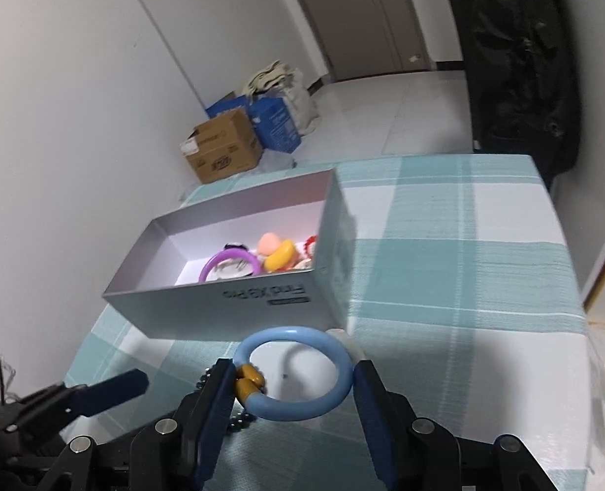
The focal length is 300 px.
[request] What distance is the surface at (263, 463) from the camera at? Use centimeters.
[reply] Around 12.9 cm.
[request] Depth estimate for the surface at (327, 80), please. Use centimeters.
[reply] Around 232.6 cm.
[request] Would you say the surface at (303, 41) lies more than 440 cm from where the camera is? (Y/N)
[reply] N.
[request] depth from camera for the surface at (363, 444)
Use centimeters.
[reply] Around 12.3 cm.
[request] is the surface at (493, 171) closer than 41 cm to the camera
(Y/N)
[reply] Y.
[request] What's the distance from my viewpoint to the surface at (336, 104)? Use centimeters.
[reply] Around 183.3 cm.
